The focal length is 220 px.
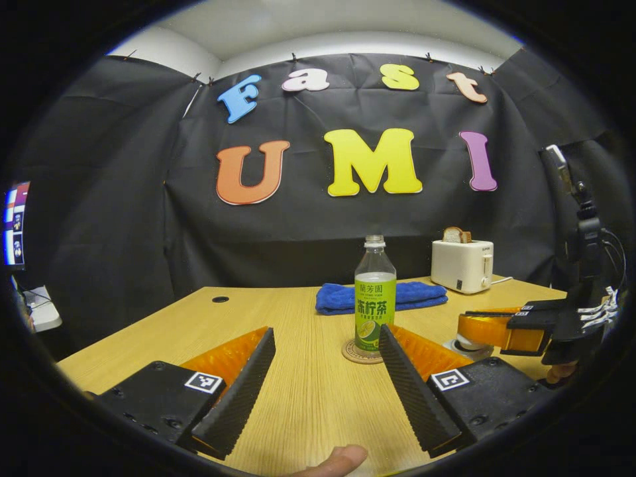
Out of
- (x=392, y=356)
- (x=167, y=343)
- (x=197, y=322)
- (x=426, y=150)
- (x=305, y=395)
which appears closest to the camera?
(x=392, y=356)

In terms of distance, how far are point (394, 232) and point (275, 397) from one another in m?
0.622

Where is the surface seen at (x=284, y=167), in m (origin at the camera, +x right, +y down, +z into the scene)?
(-0.121, -0.287, 0.716)

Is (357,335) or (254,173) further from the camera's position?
(254,173)

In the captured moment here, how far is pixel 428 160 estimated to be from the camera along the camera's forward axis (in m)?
0.666

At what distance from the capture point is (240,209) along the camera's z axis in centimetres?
71.4

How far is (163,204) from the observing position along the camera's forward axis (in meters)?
0.685

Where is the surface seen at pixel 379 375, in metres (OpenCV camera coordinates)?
(0.079, 0.201, 0.211)

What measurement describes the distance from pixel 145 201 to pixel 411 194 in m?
0.991

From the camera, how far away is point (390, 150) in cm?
67.6

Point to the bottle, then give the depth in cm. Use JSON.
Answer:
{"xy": [375, 295], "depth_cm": 26.1}

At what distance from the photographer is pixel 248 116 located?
2.465ft

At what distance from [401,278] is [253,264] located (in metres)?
0.524

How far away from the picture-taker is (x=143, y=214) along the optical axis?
0.598 meters

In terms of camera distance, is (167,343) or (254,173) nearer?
(167,343)

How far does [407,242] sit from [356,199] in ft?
0.774

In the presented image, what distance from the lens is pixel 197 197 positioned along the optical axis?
71.6 cm

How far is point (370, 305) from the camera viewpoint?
26.4cm
